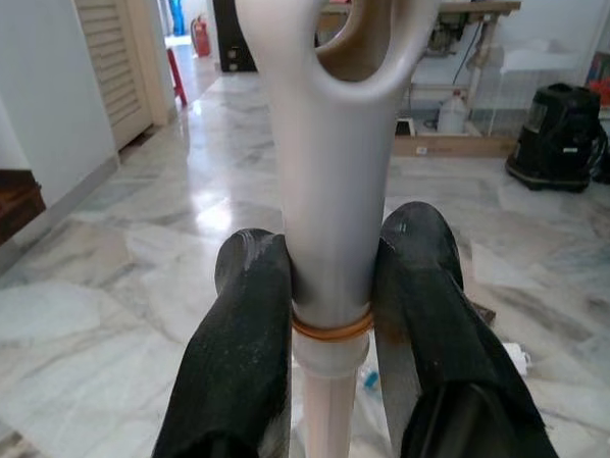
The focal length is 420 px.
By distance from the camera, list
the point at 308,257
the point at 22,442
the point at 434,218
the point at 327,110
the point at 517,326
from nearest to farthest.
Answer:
the point at 327,110 → the point at 308,257 → the point at 434,218 → the point at 22,442 → the point at 517,326

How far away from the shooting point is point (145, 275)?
1.369m

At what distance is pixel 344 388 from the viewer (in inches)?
4.89

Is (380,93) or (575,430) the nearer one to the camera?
(380,93)

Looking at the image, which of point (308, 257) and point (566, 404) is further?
point (566, 404)

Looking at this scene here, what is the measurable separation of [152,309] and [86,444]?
41.0cm

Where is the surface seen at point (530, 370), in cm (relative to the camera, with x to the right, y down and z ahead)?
(55.4, 34.8, 101.9)

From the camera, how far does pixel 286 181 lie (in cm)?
8.1

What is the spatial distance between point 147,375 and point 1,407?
1.078ft

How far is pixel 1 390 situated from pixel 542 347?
1.359 metres

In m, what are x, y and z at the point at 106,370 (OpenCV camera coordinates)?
(-0.501, 0.358, 1.041)

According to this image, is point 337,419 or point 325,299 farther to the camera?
point 337,419

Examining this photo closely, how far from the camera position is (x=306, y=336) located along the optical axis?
0.097m

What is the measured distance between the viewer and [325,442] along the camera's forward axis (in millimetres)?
143

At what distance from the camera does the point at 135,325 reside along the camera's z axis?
1.172m

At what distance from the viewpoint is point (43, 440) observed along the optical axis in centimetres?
89.5

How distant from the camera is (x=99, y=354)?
1.087 metres

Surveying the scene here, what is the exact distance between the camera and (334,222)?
0.081m

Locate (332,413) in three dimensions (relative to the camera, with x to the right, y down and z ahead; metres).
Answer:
(0.009, 0.059, 0.132)

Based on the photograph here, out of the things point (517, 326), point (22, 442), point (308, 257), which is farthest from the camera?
point (517, 326)

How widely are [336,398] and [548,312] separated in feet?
4.201

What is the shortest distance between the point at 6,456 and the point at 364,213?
1124 mm

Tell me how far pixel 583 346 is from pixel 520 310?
0.556 feet
